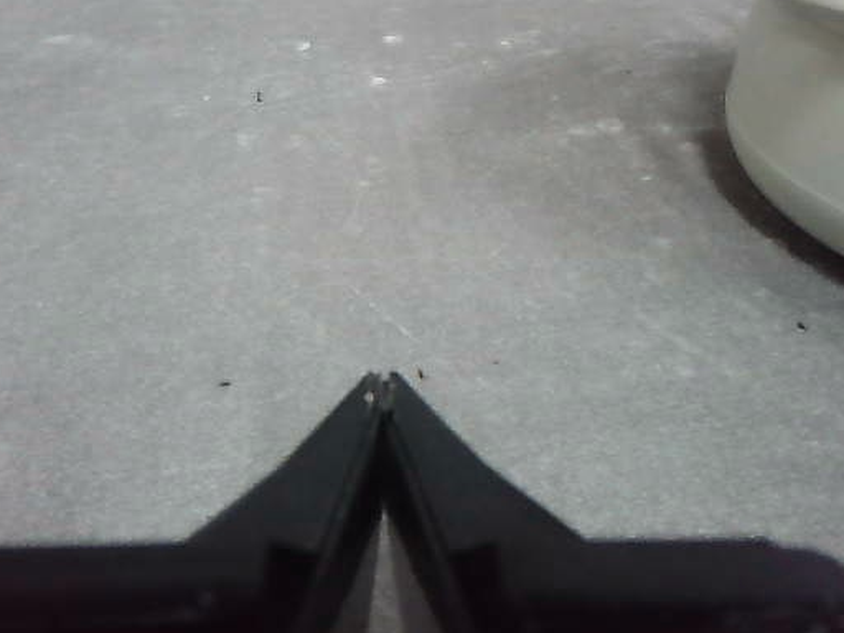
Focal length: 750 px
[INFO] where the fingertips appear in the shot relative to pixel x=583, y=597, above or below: above
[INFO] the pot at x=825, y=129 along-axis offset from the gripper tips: 162 millimetres
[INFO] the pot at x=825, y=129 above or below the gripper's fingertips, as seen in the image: above
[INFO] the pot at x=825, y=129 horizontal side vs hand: right
